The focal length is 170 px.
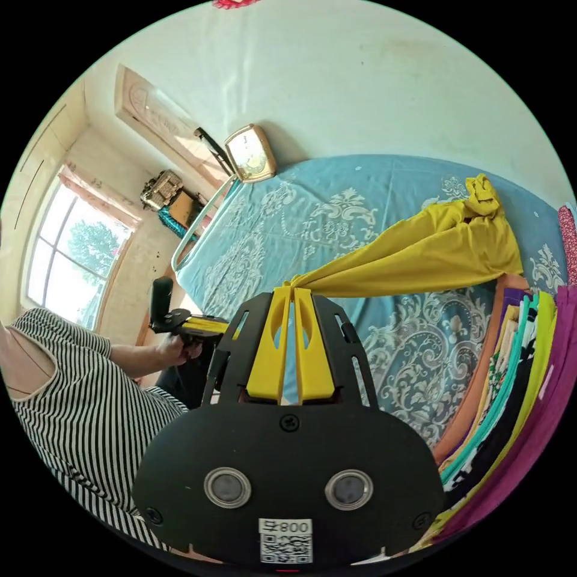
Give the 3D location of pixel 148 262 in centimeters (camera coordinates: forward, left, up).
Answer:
(280.6, 304.7, 65.8)

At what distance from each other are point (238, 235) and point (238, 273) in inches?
12.00

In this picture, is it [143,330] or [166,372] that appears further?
[143,330]

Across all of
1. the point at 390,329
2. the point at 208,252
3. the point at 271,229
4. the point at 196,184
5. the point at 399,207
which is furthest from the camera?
the point at 196,184

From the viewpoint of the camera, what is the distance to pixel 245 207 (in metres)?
1.06

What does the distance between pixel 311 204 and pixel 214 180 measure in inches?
81.77

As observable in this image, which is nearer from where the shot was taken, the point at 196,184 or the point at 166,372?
the point at 166,372

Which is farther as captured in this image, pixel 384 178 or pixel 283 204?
pixel 283 204

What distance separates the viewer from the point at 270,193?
95.7 centimetres

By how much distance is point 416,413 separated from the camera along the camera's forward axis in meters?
0.26

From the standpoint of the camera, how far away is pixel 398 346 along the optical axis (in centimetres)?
35.5

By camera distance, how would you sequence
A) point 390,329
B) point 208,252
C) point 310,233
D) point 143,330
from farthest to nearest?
point 143,330 > point 208,252 > point 310,233 > point 390,329

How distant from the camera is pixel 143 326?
3.02m

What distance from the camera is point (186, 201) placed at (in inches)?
93.13

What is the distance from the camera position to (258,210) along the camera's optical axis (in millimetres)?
942

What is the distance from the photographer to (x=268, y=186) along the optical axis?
1013 millimetres

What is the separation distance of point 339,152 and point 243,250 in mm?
815

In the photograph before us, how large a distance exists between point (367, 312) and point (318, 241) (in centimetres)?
33.0

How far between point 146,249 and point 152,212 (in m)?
0.78

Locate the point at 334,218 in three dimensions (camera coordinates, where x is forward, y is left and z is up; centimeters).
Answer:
(62.0, -17.2, 29.7)

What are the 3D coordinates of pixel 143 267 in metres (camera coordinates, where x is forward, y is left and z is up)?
(2.741, 3.147, 0.539)

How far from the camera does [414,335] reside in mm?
344

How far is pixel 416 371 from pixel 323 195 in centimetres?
77.1
